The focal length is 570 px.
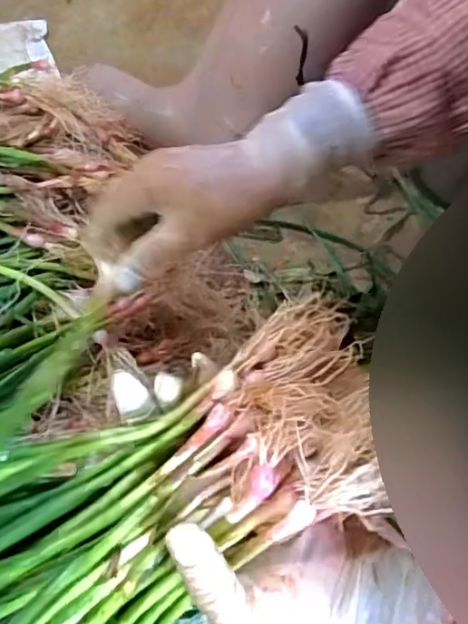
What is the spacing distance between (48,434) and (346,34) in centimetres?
40.3

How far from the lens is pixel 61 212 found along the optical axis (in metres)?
0.468

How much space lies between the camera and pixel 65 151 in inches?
18.99

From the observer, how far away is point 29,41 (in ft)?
2.233

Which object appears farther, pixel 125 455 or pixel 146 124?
pixel 146 124

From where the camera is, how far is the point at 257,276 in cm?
59.1

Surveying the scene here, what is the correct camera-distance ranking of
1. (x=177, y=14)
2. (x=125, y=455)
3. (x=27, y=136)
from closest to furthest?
(x=125, y=455)
(x=27, y=136)
(x=177, y=14)

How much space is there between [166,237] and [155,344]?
5.47 inches

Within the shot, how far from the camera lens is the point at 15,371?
396 millimetres

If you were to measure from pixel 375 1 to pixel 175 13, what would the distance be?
0.393 metres

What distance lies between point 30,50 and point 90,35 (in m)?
0.087

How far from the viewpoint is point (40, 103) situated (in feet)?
1.563

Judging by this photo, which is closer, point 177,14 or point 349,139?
point 349,139

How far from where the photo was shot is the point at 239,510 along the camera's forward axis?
295 millimetres

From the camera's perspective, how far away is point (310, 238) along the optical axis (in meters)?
0.620

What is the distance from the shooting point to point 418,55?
1.045 feet

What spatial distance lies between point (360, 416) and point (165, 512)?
10.6cm

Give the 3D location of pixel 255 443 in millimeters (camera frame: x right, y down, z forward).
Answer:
(9, 58, 301)

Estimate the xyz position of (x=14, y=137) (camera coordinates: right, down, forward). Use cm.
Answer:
(-19.5, -15.7, 47.2)

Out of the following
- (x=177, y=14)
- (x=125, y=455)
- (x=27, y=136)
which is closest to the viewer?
(x=125, y=455)

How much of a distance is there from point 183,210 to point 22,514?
18.0 centimetres

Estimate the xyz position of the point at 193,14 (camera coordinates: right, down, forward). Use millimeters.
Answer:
(-58, -428, 739)
